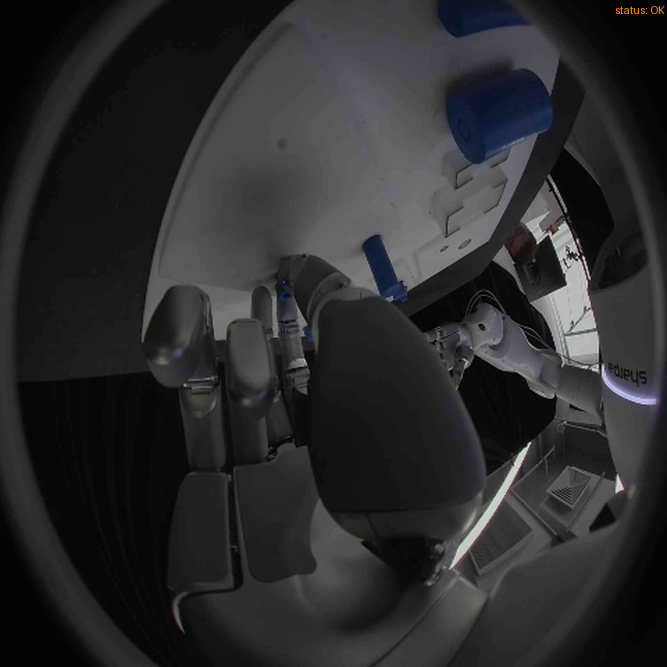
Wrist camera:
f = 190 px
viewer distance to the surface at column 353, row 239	13 cm
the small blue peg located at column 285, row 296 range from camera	14 cm
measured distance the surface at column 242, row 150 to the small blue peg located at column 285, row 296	9 cm
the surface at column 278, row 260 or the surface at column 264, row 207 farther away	The surface at column 278, row 260
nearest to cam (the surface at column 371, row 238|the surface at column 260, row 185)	The surface at column 260, row 185
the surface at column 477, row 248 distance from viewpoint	28 cm
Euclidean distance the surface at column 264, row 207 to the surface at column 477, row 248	39 cm
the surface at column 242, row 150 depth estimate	5 cm
